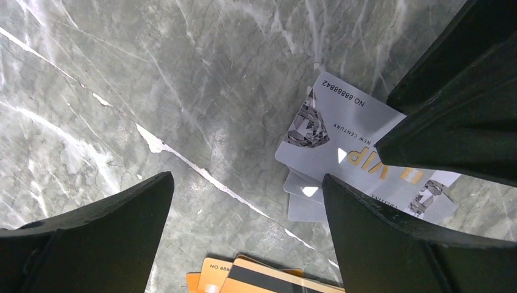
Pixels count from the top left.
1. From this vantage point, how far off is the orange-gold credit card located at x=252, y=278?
18.6 cm.
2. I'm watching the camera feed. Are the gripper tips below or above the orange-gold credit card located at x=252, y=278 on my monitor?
Above.
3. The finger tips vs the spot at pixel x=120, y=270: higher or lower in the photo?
Higher.
